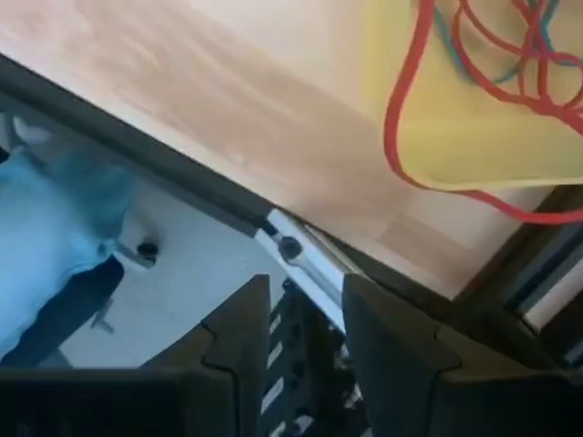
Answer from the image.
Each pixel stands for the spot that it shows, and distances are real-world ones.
Distance, the spot at (481, 379) to the spot at (454, 160)?
Answer: 14.3 cm
Distance, the spot at (432, 273) to the spot at (424, 112)?
Answer: 8.4 cm
Distance, the spot at (258, 392) to the spot at (218, 160)?
Answer: 11.7 cm
Compute the depth of the spot at (432, 273) in camera coordinates.
Answer: 20.9 cm
i need the depth for the spot at (481, 379)
Answer: 5.1 cm
